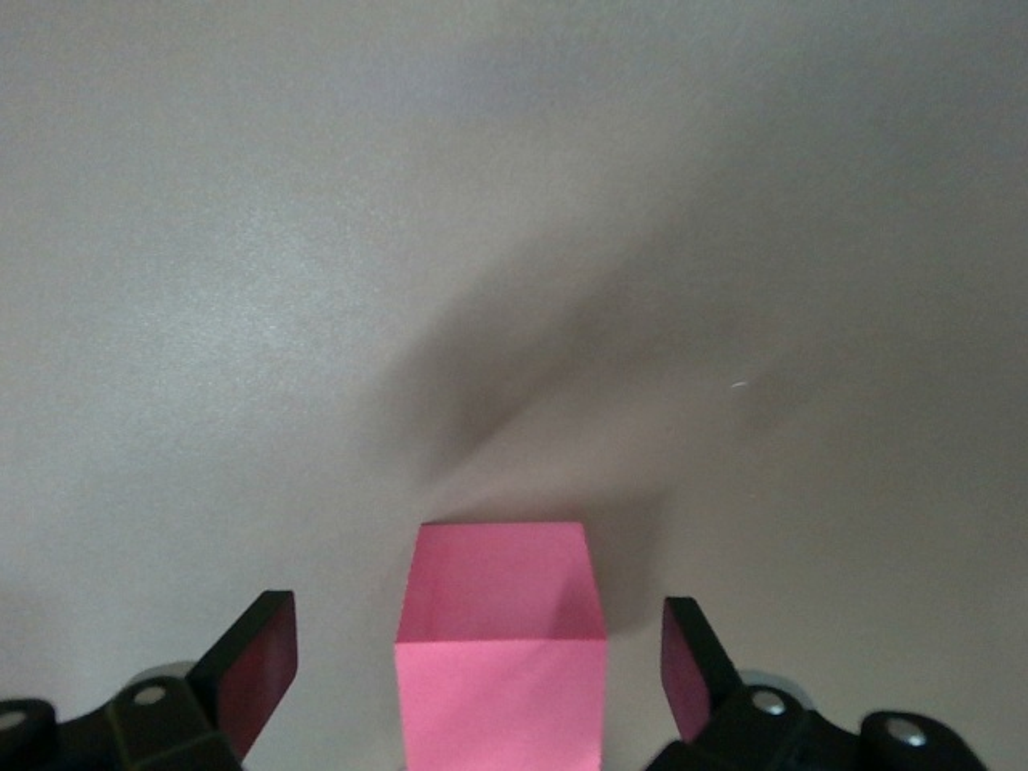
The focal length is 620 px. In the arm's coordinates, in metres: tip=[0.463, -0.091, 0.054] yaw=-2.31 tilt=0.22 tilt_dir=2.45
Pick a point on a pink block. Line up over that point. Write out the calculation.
Pink block: pixel (501, 659)
Where the gripper would land: (487, 510)
Error right in the image ≈ 0.006 m
Error up in the image ≈ -0.015 m
Image right, in the arm's axes = (cos(yaw), sin(yaw)) = (cos(-2.31), sin(-2.31)) = (-0.674, -0.739)
Image up, in the arm's axes = (-sin(yaw), cos(yaw)) = (0.739, -0.674)
Move = error right × image right + error up × image up = 0.006 × (-0.674, -0.739) + (-0.015) × (0.739, -0.674) = (-0.015, 0.006) m
New position = tip + move = (0.463, -0.091) + (-0.015, 0.006) = (0.448, -0.085) m
Length of the move = √((-0.015)² + 0.006²) = 0.016 m
Already lined up (within 0.02 m)? 0.016 < 0.02, so yes
